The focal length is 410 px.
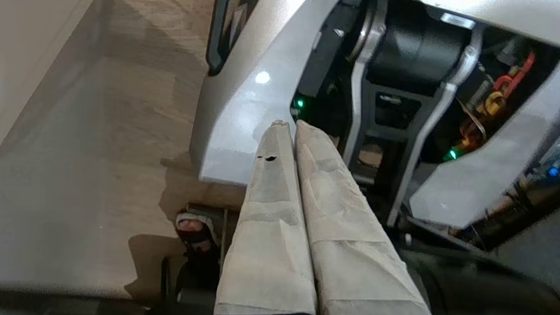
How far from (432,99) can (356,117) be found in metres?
0.12

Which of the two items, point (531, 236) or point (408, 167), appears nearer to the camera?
point (408, 167)

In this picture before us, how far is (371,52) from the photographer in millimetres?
628

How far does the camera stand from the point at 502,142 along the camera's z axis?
2.326 feet

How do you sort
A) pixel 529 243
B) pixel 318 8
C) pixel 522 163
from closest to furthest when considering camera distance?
pixel 318 8, pixel 522 163, pixel 529 243

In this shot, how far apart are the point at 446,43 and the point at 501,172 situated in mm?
292

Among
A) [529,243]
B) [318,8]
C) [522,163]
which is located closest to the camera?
[318,8]

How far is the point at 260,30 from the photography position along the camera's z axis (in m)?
0.57

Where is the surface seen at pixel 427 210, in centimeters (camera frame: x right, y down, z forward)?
(30.2, 11.0, 86.2)

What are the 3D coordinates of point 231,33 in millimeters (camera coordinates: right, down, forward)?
(-72, -183, 608)

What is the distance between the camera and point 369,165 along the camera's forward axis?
74.7 cm

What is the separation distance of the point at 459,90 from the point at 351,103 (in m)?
0.18

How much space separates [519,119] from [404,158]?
182 mm

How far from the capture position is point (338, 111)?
0.70 meters

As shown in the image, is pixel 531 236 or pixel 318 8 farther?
pixel 531 236

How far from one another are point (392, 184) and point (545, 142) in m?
0.26

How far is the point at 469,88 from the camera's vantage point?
2.227 ft

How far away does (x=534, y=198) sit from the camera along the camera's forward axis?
1.18 m

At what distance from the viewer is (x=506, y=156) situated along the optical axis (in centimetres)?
73.8

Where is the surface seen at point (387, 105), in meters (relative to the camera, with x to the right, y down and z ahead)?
(0.175, -0.084, 0.683)

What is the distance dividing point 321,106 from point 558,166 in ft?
2.41

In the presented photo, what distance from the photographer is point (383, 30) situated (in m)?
0.61
